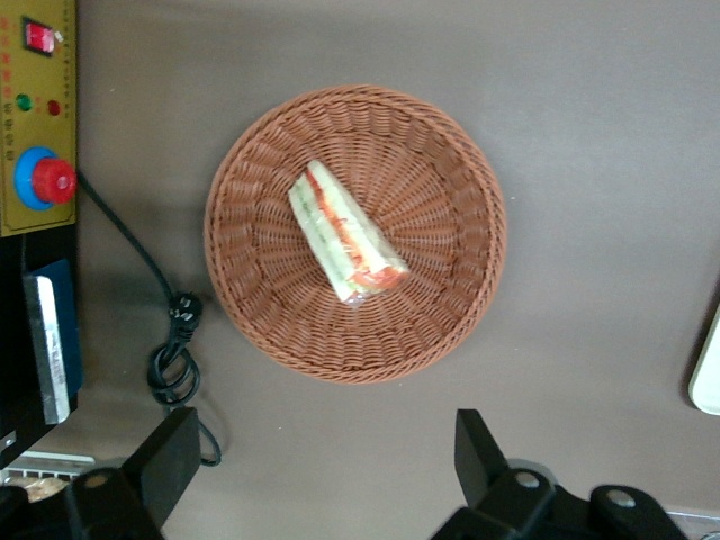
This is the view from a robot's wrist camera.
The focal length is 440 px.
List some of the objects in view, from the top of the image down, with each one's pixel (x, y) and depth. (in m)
yellow control box: [37, 37], 0.380 m
brown wicker basket: [434, 195], 0.454 m
wrapped sandwich: [359, 263], 0.360 m
black power cable: [173, 376], 0.526 m

